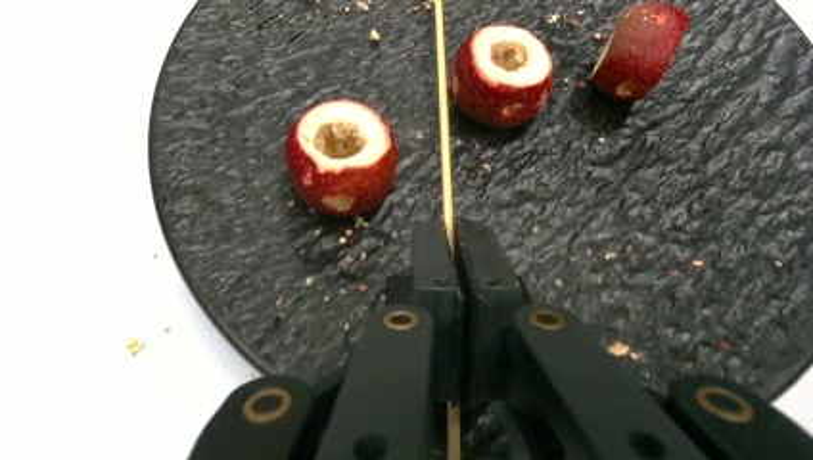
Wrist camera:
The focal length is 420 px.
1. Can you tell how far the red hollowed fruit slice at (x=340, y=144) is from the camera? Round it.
0.11 metres
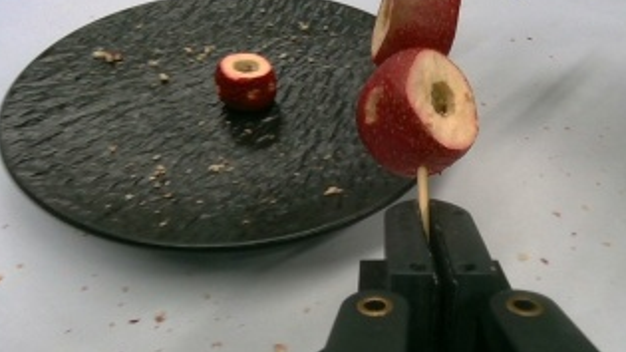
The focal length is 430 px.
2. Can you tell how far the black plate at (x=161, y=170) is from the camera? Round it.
0.18 metres
